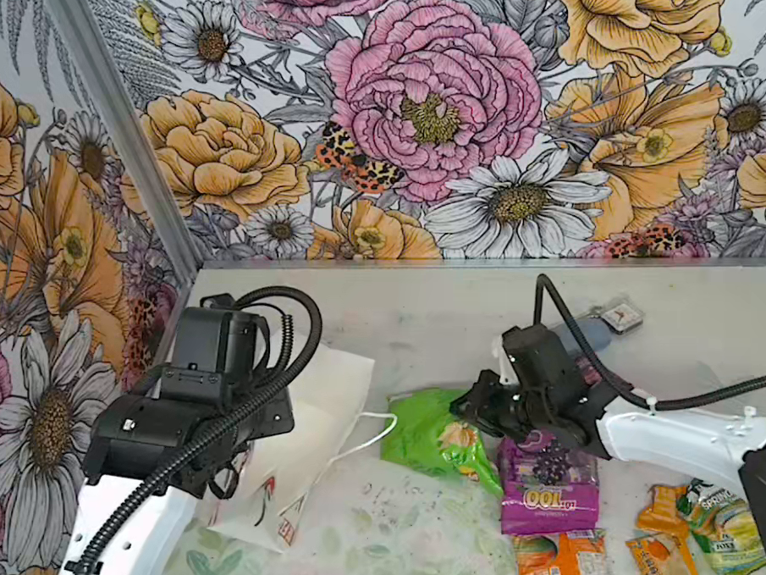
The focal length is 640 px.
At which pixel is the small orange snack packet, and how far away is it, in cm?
(664, 560), 86.2 cm
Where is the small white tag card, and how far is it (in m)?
(620, 317), 1.125 m
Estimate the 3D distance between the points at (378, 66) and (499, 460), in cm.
60.9
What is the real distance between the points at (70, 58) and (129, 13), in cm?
10.3
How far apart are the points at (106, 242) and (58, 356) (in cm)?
20.7
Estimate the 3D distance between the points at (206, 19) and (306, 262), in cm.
47.9
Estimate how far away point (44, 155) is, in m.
0.844
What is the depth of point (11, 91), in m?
0.778
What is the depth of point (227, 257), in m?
1.248
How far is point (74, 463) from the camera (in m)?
0.907
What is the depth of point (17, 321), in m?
0.794
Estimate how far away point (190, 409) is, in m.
0.464
